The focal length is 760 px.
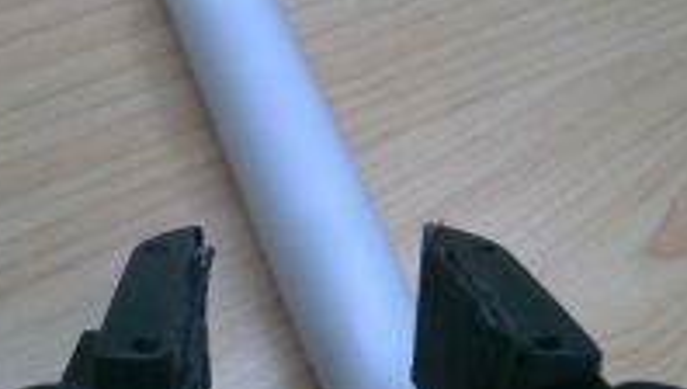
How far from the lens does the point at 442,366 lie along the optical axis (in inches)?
3.75

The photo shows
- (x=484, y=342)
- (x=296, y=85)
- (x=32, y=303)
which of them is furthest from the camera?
(x=296, y=85)

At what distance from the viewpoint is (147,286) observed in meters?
0.085

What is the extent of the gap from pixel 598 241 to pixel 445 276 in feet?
0.354

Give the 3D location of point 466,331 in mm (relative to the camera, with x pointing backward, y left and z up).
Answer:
(-87, -14, -16)

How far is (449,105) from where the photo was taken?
202 millimetres

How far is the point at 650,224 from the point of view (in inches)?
7.74

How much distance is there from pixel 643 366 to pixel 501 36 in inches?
3.79

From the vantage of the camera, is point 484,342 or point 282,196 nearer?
point 484,342

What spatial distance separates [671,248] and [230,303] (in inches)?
4.29

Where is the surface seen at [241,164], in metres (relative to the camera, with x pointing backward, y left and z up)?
(-0.166, 0.023, 0.006)

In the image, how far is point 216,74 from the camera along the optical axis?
0.172 m

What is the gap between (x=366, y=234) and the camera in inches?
6.18

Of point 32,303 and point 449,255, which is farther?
point 32,303

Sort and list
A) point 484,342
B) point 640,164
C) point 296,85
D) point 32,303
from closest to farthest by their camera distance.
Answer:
point 484,342 < point 32,303 < point 296,85 < point 640,164

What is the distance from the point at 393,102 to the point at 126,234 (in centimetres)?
7.7

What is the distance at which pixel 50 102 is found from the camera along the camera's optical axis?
175 millimetres

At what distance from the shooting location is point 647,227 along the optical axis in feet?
0.643

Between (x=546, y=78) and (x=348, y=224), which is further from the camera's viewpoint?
(x=546, y=78)

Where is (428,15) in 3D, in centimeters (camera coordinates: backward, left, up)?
(-21.8, -2.3, 4.9)

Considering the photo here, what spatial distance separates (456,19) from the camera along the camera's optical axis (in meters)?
0.220

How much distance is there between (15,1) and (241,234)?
87 mm

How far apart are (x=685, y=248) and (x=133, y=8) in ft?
0.494
